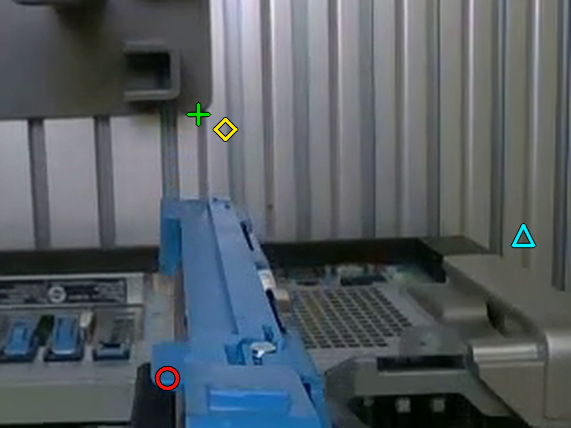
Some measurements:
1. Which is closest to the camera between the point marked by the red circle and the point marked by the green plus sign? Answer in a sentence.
The point marked by the red circle sits closer.
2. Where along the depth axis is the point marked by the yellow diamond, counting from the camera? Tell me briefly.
Somewhere near 45.8 centimeters.
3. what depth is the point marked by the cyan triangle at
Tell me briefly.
Approximately 49.9 centimeters.
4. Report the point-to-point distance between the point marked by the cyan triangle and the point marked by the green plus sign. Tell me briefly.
Roughly 21.1 centimeters.
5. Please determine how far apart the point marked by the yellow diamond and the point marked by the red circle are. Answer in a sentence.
I get 32.6 centimeters.
